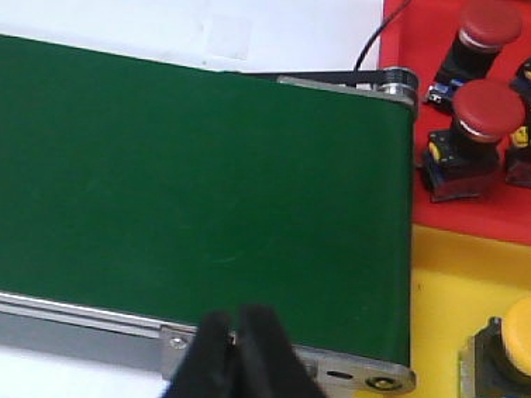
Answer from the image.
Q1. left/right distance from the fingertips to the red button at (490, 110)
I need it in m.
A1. 0.133 meters right

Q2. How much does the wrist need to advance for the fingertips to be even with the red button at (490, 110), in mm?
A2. around 262 millimeters

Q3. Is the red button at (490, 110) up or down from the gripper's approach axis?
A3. down

